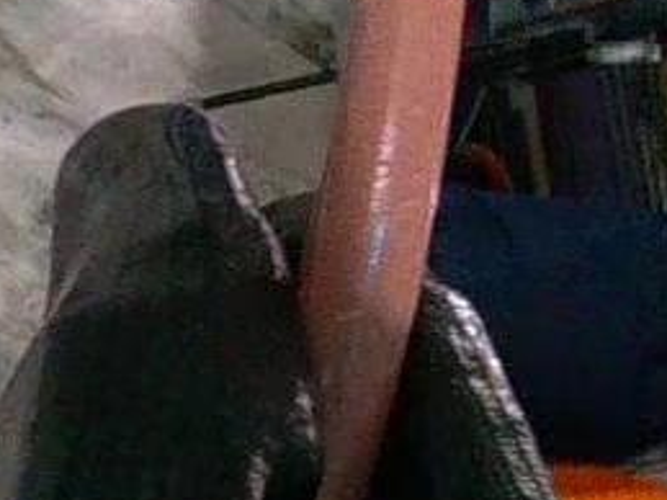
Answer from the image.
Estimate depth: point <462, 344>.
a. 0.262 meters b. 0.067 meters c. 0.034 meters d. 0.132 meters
b
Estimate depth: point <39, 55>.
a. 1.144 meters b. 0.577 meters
a
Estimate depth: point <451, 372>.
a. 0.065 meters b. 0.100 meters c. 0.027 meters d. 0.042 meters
a
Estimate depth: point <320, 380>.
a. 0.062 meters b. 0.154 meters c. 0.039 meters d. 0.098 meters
a
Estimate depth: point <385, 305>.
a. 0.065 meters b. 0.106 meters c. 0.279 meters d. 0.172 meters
a
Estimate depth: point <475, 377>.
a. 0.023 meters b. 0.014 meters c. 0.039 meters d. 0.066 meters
d
